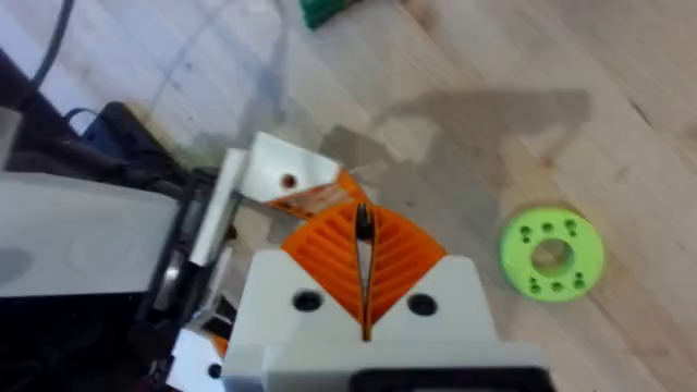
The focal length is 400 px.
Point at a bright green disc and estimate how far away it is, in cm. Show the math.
Position in the image: (552, 283)
Endpoints: (552, 208), (552, 301)
Size in pixels = 301 - 208 = 93 px
True size: about 8.9 cm
Distance = focal length * true size / size in pixels = 400 * 8.9 / 93 = 38.3 cm
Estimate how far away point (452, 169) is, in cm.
38.7
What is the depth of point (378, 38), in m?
0.376
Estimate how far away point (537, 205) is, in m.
0.378
